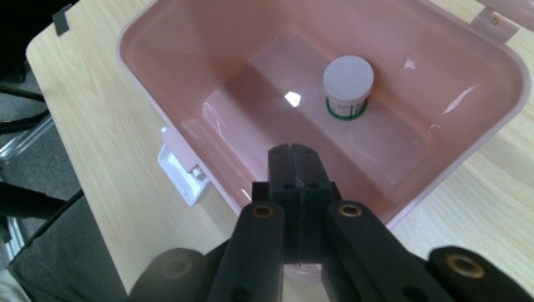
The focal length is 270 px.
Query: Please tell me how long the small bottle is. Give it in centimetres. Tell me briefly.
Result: About 6.0 centimetres.
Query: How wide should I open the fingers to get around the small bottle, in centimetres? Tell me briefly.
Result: I'd say 3.6 centimetres.
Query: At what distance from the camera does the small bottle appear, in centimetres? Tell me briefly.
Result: I'd estimate 22.8 centimetres.
